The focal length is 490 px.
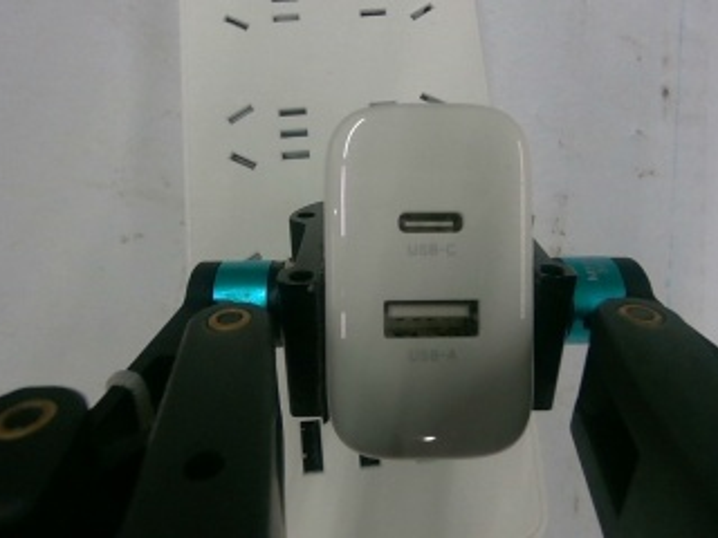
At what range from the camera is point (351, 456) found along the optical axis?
12.1 centimetres

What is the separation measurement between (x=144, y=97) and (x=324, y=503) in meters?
0.14

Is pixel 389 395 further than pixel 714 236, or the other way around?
pixel 714 236

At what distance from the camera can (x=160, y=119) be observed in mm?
165

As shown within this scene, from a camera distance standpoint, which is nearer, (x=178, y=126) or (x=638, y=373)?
(x=638, y=373)

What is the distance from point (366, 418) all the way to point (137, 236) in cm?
11.3

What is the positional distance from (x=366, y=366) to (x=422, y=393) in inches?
0.40

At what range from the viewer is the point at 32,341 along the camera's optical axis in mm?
152

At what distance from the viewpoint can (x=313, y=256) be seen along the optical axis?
0.294 ft

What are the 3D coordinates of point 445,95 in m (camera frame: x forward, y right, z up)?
(0.137, 0.024, 0.049)

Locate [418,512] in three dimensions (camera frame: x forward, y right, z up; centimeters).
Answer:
(11.9, 1.5, -6.0)

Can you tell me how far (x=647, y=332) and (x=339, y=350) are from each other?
47mm

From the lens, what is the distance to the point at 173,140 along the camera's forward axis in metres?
0.16

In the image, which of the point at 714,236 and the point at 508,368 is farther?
the point at 714,236

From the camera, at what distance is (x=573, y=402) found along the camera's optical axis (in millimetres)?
152

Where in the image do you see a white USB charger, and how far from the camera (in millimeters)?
(427, 279), 78 millimeters

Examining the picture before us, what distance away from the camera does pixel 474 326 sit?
0.08 m

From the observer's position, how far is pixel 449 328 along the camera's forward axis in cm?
7.8
